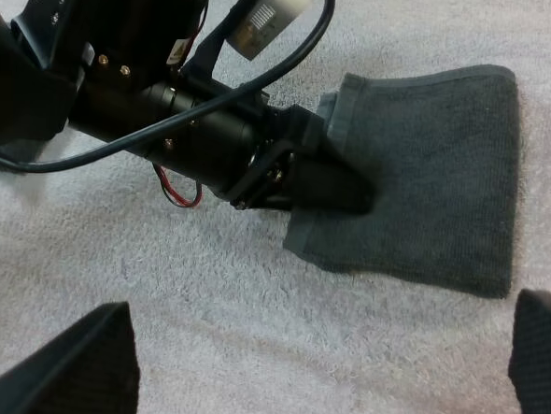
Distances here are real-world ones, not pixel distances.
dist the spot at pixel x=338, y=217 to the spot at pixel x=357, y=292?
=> 5.7cm
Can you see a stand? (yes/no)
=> no
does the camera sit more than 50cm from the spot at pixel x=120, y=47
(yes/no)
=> no
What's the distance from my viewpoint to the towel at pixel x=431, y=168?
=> 39.7cm
